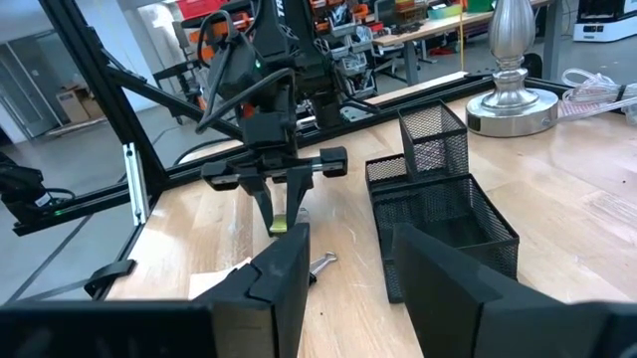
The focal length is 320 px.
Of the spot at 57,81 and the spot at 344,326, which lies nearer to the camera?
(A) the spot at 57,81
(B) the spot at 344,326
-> B
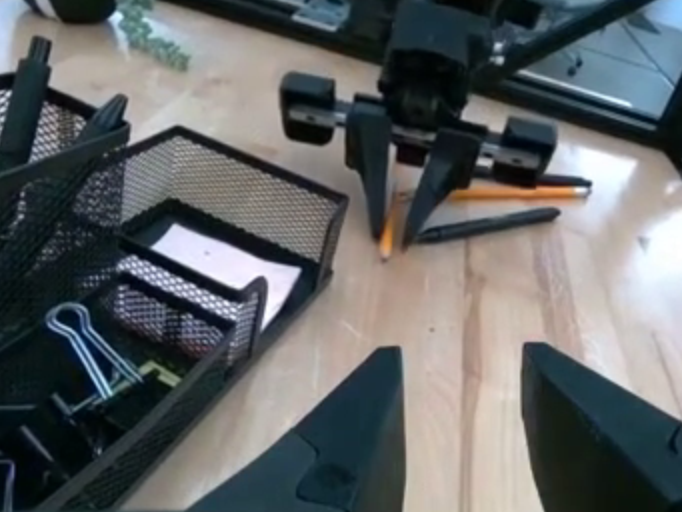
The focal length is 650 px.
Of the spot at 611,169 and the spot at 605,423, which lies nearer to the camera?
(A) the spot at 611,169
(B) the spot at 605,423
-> B
